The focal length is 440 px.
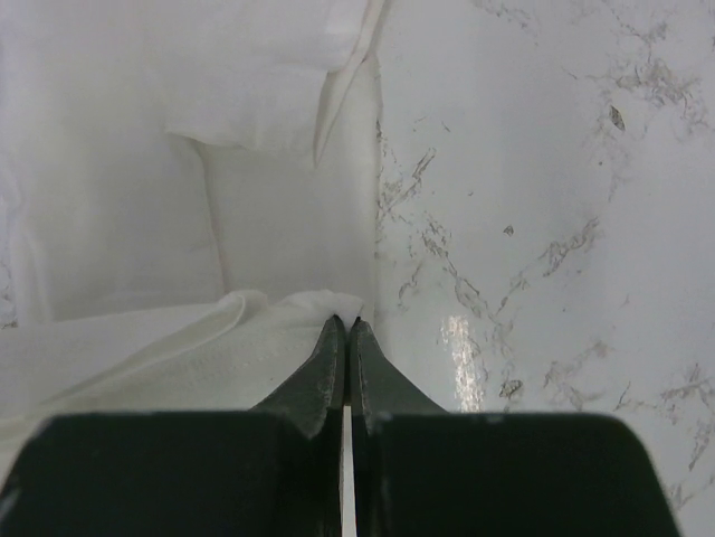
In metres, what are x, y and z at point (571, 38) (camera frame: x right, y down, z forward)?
(0.114, -0.122, 0.227)

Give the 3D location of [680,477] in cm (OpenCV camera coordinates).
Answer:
(16.6, 10.6, 22.0)

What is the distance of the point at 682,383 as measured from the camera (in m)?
0.221

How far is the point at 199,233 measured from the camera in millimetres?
231

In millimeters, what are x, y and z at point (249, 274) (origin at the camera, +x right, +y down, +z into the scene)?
(-56, 3, 232)

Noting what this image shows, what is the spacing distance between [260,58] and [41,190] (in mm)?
136

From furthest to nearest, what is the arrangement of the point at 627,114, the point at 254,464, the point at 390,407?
the point at 627,114, the point at 390,407, the point at 254,464

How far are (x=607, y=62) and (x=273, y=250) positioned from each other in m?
0.201

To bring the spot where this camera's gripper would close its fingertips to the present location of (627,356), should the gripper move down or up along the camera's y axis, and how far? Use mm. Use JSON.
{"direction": "down", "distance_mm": 24}

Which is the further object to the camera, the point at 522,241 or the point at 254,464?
the point at 522,241

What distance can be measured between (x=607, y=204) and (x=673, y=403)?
0.107 m

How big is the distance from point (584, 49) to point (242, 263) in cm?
21.2

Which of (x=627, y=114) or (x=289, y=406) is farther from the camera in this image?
(x=627, y=114)

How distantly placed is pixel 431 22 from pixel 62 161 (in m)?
0.211

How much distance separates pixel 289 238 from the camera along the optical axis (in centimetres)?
23.1

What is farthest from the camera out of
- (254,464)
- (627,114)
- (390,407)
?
(627,114)

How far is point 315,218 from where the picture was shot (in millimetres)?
231

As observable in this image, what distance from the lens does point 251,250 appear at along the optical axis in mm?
231

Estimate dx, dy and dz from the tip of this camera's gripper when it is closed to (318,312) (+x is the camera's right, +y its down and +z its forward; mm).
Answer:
(-11, -5, 9)

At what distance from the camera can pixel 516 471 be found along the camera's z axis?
3.1cm

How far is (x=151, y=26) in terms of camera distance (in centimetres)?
22.9

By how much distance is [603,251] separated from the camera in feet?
0.736

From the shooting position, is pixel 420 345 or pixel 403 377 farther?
pixel 420 345

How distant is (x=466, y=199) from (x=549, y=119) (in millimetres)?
60

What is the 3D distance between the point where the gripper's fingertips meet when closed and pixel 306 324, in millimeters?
18

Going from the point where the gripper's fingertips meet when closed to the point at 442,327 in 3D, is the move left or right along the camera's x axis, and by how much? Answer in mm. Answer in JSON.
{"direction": "right", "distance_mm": 48}

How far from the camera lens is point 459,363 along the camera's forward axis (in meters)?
0.228
